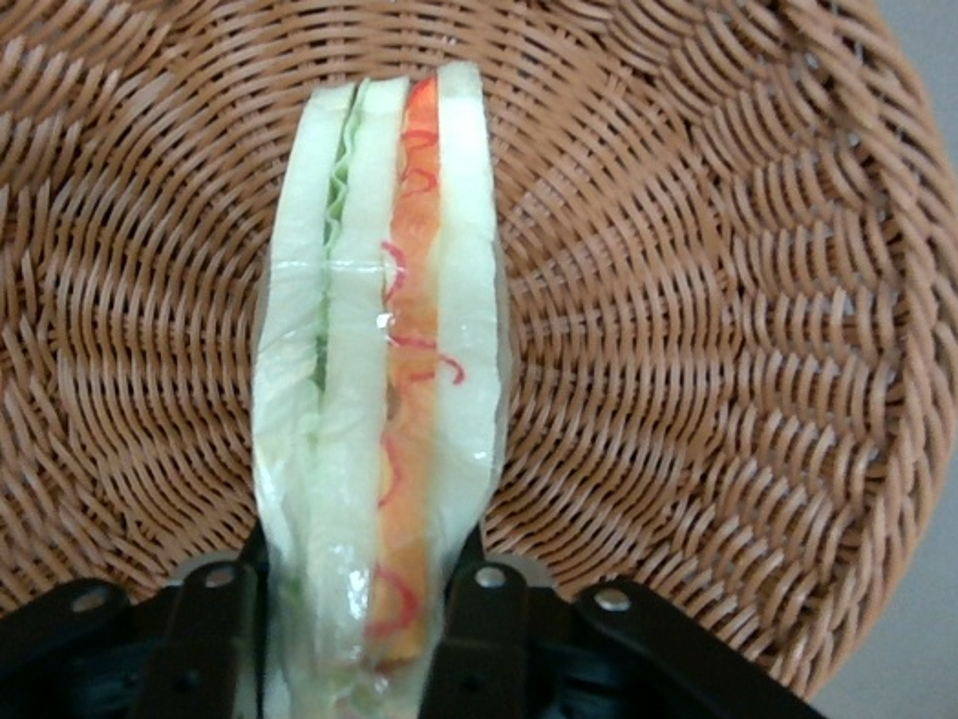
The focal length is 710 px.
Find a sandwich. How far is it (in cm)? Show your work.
Position in the image: (381, 377)
Endpoints: (253, 393), (509, 393)
Apparent span = 509 - 253 = 256 px
Real span ≈ 5.1 cm
Distance = focal length * real span / apparent span = 710 * 5.1 / 256 = 14.1 cm
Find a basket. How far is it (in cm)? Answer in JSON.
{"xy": [719, 211], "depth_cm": 20.9}
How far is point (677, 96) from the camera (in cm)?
19.8
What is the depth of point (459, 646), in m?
0.093
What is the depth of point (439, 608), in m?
0.125
